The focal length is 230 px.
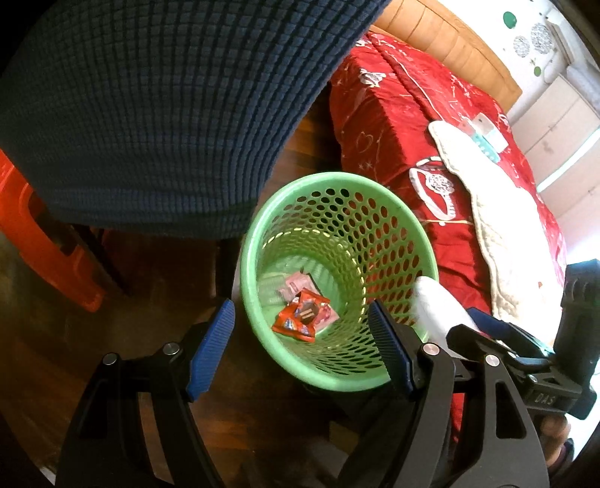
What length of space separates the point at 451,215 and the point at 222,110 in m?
0.401

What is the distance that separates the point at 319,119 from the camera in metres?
1.127

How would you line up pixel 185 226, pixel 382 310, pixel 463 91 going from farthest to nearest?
pixel 463 91
pixel 185 226
pixel 382 310

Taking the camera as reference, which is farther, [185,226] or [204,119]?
[185,226]

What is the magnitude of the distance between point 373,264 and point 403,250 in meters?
0.073

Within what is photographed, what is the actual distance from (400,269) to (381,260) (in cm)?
4.5

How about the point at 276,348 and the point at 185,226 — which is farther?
the point at 185,226

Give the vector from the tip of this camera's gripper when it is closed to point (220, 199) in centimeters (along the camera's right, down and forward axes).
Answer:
(-8.3, -7.9, 9.5)

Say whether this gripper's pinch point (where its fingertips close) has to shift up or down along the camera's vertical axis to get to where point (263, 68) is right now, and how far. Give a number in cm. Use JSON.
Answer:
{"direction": "up", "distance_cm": 12.9}

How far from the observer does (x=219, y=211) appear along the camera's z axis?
0.246m

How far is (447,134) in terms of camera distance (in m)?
0.435

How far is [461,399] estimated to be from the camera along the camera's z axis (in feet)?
0.627

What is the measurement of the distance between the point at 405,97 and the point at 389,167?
0.326 metres

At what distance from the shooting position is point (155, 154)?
0.145 meters

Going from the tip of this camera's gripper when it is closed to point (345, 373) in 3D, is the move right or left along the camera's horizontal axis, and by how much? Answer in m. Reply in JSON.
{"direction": "right", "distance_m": 0.051}

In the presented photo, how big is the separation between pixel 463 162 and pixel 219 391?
80.0cm

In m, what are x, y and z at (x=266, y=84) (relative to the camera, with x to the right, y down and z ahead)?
(-0.020, -0.092, 0.110)

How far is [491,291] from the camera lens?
0.862ft

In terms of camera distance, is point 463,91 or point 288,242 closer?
point 288,242

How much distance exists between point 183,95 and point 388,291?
38.4 centimetres

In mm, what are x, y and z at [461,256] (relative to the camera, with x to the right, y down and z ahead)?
(267, 24, 320)

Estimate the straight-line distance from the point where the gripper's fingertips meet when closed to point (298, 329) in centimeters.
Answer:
32.0

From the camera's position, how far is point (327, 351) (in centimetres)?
34.2

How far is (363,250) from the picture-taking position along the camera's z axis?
411 mm

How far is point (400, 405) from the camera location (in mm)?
219

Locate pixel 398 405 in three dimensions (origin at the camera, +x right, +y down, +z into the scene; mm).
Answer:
(123, 206, 221)

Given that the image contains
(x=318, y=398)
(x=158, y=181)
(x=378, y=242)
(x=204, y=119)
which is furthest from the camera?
(x=318, y=398)
